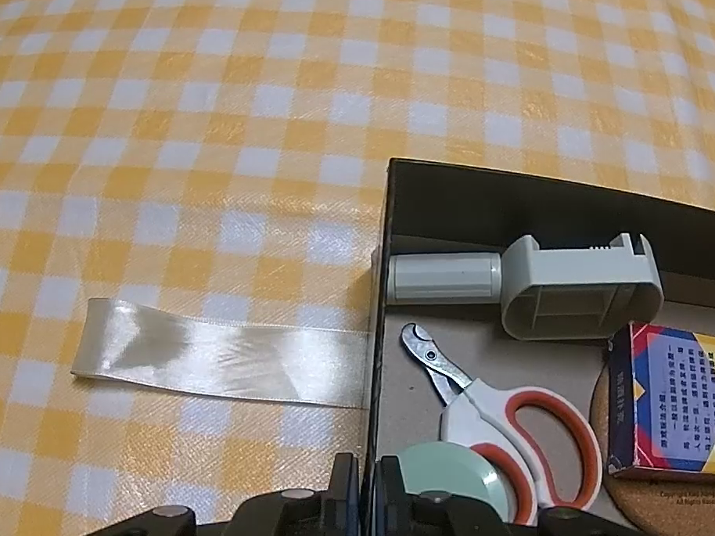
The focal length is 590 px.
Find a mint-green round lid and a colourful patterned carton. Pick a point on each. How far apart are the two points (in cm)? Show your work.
Mint-green round lid: pixel (455, 469), depth ≈ 19.3 cm
Colourful patterned carton: pixel (694, 402), depth ≈ 20.2 cm
Offset in the image plane ≈ 10.0 cm
Depth offset = 20.2 - 19.3 = 0.9 cm
Straight-line distance = sqrt(offset in the image plane^2 + depth offset^2) = sqrt(10.0^2 + 0.9^2) = 10.0 cm
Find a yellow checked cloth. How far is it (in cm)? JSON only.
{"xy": [168, 106], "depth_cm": 26.8}
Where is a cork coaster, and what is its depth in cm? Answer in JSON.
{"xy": [685, 512], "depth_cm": 20.3}
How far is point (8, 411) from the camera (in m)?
0.209
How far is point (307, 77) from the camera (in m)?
0.280
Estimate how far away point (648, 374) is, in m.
0.205
